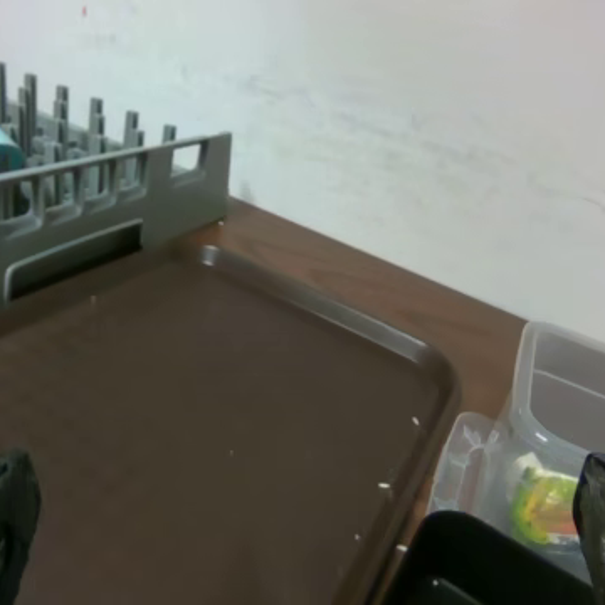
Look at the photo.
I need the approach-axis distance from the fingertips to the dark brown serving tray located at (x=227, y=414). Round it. Around 0.22 m
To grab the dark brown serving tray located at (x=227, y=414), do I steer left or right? Left
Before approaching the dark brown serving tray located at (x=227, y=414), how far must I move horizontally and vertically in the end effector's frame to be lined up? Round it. Left 0.05 m, down 0.15 m
